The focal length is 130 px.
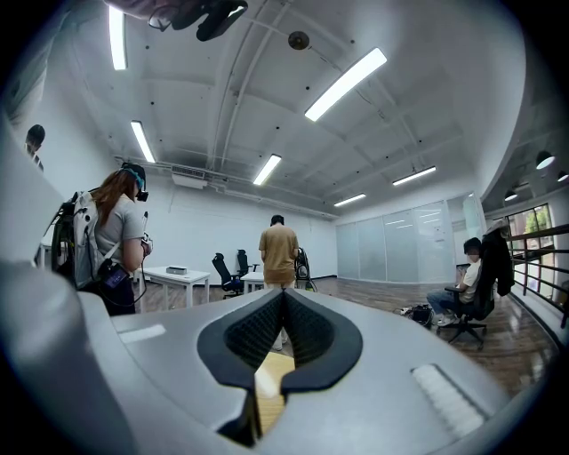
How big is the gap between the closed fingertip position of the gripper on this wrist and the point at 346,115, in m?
1.732

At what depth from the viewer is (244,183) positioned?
2.436m

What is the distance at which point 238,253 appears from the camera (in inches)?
92.48

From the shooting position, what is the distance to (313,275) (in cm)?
297.1

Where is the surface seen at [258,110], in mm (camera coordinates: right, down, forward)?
(-312, -1203, 1134)

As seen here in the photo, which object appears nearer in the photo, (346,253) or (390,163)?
(390,163)

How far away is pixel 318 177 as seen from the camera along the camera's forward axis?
93.91 inches

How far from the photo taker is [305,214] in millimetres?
3183

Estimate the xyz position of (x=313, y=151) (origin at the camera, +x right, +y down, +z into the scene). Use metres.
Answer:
(0.356, -1.052, 1.745)

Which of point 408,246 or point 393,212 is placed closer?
point 408,246

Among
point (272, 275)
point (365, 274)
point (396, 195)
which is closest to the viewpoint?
point (272, 275)

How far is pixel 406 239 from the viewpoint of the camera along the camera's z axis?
1979mm

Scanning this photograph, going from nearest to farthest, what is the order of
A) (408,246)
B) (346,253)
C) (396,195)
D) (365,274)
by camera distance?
(408,246)
(396,195)
(365,274)
(346,253)

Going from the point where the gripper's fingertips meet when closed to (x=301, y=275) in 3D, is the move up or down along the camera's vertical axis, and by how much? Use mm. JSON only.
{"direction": "down", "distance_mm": 393}

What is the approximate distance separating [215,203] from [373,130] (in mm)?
2758

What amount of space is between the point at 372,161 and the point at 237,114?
198.8cm

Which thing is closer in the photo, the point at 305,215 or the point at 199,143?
the point at 199,143

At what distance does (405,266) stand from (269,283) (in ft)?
8.112

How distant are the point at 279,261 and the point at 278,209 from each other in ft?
6.748

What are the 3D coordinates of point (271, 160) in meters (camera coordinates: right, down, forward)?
(-0.197, -0.778, 1.499)

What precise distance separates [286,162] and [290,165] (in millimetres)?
104

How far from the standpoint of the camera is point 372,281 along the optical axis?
2.390 metres

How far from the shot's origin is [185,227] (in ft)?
6.747

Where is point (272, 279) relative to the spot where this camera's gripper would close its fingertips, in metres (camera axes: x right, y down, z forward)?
(-0.110, 0.346, 0.850)

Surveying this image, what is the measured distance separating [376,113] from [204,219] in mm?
2957

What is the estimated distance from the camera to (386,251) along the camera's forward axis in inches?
89.36

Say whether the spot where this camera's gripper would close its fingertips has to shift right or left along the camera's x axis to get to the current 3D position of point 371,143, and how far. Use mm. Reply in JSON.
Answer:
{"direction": "right", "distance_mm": 1114}
